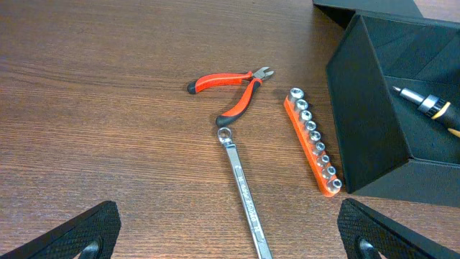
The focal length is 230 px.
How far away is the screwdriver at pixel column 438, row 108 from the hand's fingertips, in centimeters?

around 30.8 centimeters

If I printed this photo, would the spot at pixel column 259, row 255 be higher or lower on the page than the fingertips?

lower

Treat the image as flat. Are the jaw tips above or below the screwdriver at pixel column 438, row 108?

below

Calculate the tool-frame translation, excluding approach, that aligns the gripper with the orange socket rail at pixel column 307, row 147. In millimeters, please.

right: 80 millimeters / down: 50 millimeters

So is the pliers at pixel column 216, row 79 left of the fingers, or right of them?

left

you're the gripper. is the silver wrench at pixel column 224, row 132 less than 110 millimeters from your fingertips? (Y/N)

N

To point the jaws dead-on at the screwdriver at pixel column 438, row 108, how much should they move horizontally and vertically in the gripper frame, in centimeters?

right: 24.6 centimeters / down: 2.5 centimeters

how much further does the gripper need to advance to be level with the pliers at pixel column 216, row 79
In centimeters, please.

around 20.5 centimeters

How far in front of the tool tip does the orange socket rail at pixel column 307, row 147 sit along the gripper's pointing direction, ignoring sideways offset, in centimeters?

around 13.8 centimeters

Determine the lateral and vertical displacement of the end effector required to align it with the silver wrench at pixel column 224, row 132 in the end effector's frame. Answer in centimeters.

left: 0.6 centimeters / down: 4.0 centimeters

